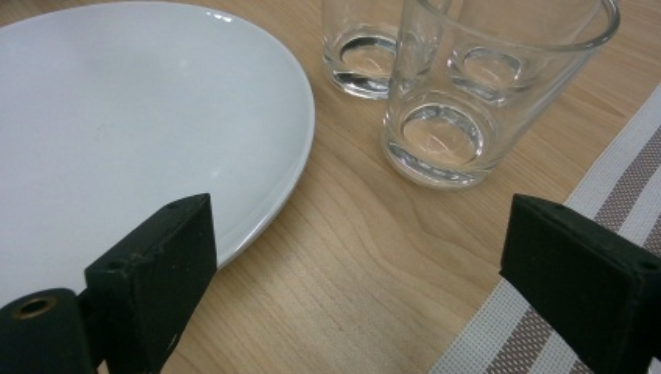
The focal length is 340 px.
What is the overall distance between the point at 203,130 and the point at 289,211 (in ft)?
0.21

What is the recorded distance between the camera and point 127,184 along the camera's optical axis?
0.516 feet

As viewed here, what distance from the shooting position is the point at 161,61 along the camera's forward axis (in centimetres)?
20.5

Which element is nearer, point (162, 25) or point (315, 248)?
point (315, 248)

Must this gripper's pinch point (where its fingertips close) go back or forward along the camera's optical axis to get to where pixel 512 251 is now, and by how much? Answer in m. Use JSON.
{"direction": "back", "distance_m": 0.021}

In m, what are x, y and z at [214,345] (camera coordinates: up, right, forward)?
(-0.060, -0.043, 0.127)

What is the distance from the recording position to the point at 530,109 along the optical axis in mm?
124

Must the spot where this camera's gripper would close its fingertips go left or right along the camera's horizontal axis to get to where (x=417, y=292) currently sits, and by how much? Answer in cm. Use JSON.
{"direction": "right", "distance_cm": 2.8}

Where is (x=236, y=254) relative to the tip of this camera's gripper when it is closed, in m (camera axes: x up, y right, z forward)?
(-0.016, -0.043, 0.012)

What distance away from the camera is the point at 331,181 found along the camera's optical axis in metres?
0.17

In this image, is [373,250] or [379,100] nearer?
[373,250]

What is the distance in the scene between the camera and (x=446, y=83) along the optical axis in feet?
0.40

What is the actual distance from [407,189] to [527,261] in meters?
0.09

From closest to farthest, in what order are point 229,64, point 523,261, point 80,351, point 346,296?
point 80,351 < point 523,261 < point 346,296 < point 229,64

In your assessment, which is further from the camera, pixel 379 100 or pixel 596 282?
pixel 379 100

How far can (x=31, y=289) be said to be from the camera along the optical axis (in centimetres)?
12.5

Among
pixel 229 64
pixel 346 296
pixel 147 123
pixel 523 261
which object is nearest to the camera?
pixel 523 261

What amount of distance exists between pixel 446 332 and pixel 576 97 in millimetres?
185

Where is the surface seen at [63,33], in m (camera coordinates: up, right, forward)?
(0.092, -0.158, 0.200)

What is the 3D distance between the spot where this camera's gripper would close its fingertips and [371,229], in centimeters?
4.8

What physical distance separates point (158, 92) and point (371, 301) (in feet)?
0.53

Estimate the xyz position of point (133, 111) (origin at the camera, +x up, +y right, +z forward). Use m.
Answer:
(0.042, -0.107, 0.183)

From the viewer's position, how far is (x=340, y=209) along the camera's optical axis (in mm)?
163

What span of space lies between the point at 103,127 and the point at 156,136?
29mm

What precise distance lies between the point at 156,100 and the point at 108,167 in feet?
0.16

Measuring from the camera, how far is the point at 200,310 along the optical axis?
0.13 m

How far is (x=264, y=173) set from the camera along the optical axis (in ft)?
0.50
